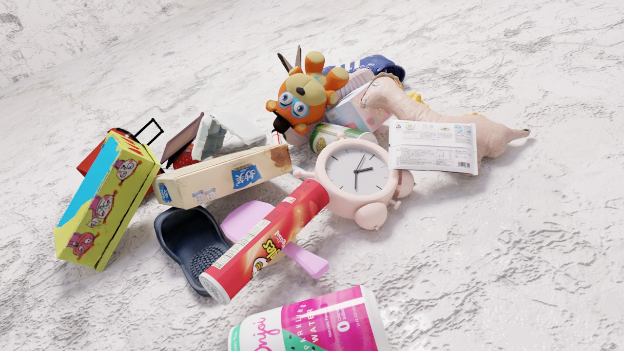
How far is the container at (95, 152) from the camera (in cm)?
94.9
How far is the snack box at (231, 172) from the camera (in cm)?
79.3
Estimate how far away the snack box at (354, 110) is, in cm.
87.9
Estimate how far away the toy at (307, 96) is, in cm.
86.7
